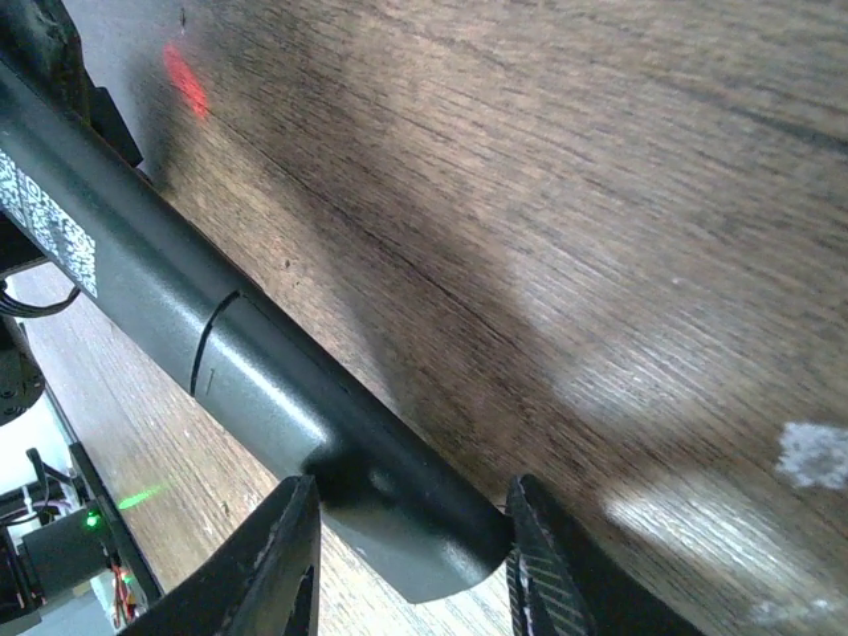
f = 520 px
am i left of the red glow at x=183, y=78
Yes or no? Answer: No.
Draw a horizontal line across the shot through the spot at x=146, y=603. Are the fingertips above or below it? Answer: Above.
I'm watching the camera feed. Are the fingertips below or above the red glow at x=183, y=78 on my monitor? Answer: Below.
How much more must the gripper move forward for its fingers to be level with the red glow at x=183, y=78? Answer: About 9.1 centimeters.
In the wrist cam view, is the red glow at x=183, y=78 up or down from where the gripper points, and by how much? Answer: Up by 7.1 centimeters.
